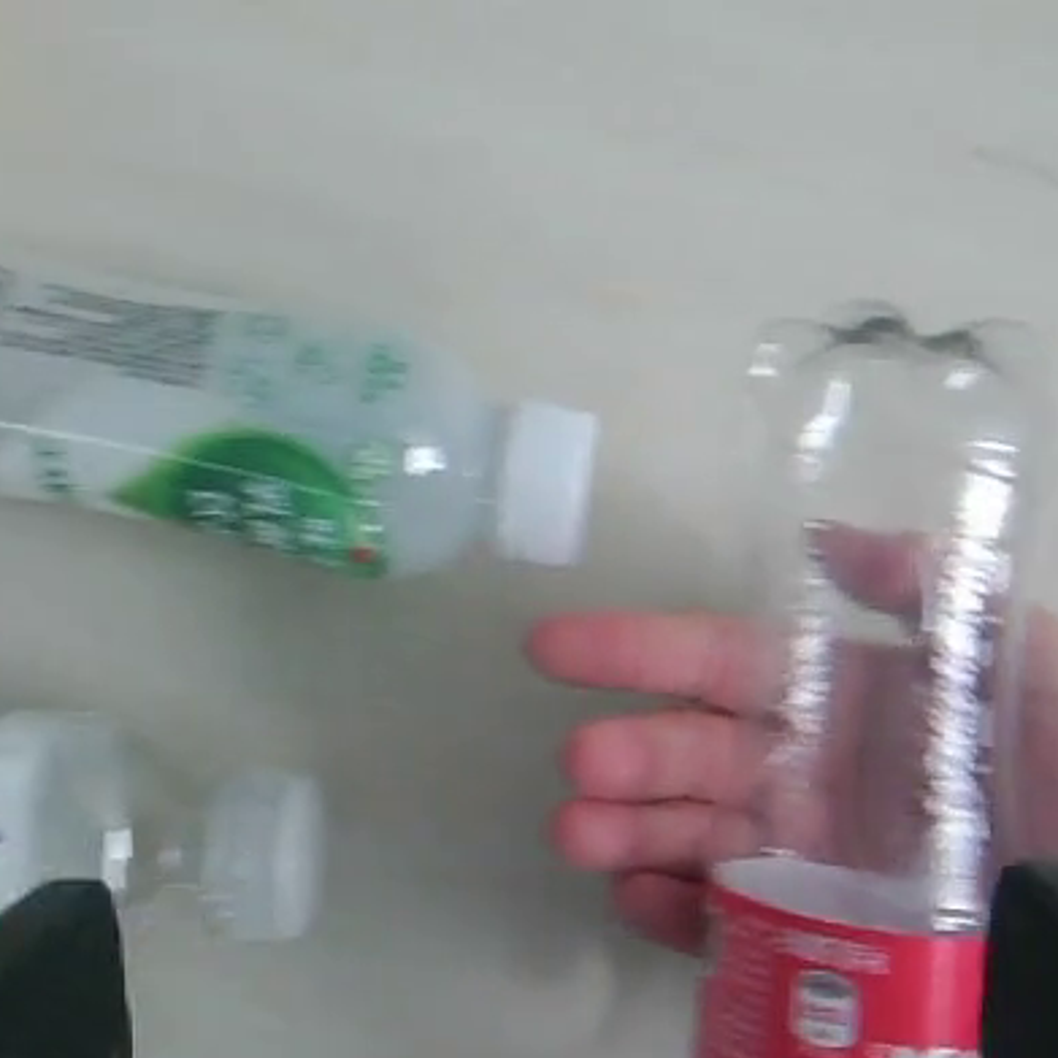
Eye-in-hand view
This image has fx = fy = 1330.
Of the two objects, the bottle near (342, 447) and the cap near (553, 439), the one that is longer in reality is the bottle.
Since the bottle won't move, the cap near (553, 439) must go to the left in the image to meet it.
